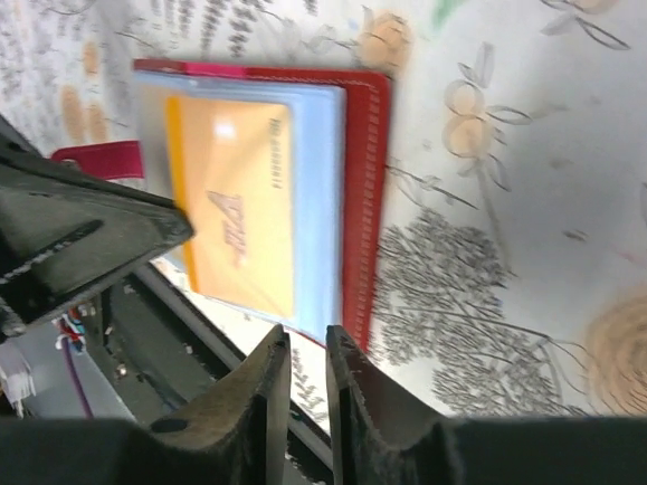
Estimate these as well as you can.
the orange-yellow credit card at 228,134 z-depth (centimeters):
17.6
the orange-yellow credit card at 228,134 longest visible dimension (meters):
0.083
